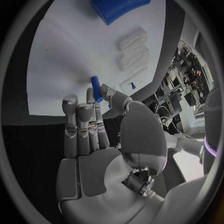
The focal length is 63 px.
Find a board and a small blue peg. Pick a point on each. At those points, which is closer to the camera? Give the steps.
Board: pixel (65, 61), depth ≈ 7.6 cm
Small blue peg: pixel (96, 88), depth ≈ 11.4 cm
Depths: 7.6 < 11.4
Closer: board
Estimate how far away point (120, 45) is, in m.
0.091
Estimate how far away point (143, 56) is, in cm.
12.2
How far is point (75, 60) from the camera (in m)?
0.084
